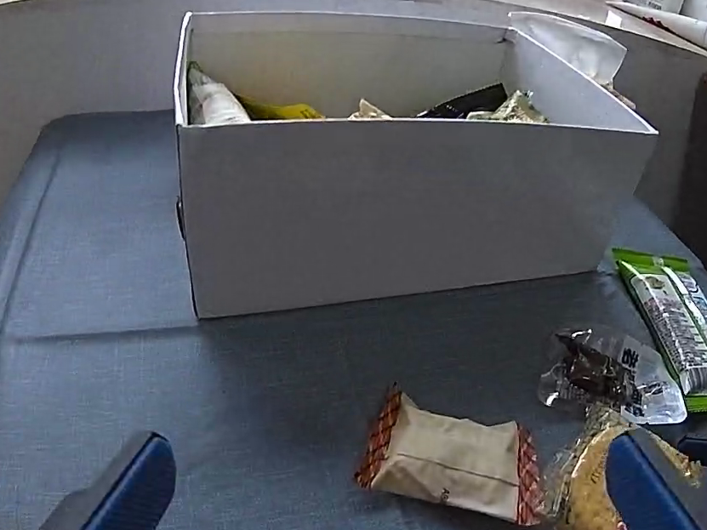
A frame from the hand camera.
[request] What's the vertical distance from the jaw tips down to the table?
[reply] 111 millimetres
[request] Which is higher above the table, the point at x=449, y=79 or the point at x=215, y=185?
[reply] The point at x=215, y=185
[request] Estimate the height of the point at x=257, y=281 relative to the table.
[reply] 26 millimetres
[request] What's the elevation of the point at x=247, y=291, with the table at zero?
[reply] 19 millimetres
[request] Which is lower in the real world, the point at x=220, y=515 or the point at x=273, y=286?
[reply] The point at x=220, y=515
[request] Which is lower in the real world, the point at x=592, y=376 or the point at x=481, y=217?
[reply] The point at x=592, y=376
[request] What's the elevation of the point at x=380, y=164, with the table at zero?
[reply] 96 millimetres
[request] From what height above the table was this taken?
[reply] 223 millimetres
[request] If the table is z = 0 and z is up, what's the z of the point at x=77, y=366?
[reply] 0 millimetres
